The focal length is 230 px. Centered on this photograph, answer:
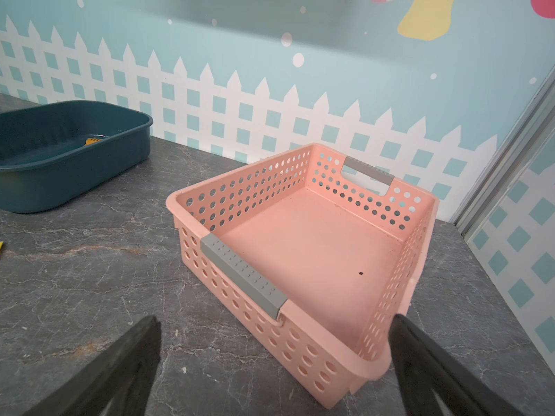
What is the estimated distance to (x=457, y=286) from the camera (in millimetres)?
320

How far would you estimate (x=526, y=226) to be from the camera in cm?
36.6

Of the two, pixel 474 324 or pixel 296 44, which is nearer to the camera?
pixel 474 324

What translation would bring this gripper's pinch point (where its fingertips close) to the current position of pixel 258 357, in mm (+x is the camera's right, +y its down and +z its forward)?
(-14, 73, 108)

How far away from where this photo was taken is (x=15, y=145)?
0.348 meters

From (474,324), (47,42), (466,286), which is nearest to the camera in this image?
(474,324)

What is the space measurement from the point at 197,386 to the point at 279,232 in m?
0.188

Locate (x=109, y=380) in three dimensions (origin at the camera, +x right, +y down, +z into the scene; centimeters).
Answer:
(-5.0, 4.8, 7.0)

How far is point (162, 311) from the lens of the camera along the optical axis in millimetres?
219

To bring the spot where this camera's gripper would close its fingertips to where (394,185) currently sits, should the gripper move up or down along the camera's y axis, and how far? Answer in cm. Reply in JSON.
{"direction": "up", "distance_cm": 7.9}

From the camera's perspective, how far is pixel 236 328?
22.1 centimetres

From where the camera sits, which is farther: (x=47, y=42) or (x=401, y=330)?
(x=47, y=42)

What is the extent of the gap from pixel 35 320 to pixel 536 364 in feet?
1.569

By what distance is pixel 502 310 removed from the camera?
0.302 meters

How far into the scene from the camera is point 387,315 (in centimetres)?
18.6

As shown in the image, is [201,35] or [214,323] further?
[201,35]

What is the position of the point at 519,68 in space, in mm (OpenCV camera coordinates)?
(371, -201, 355)

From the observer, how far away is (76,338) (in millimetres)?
189

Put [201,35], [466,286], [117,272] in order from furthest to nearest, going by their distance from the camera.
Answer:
[201,35], [466,286], [117,272]

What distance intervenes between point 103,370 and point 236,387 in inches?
5.75

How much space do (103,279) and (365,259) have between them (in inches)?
12.05

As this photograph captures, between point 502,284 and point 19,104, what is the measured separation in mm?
1014

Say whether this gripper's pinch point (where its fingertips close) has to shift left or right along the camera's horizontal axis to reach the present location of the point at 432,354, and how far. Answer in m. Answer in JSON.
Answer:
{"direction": "right", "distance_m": 0.050}

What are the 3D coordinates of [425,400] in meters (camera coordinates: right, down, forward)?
(0.049, 0.060, 0.081)

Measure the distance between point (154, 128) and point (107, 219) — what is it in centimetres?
32.8

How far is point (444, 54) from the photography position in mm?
367

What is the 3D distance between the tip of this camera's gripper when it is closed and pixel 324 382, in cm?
10.1
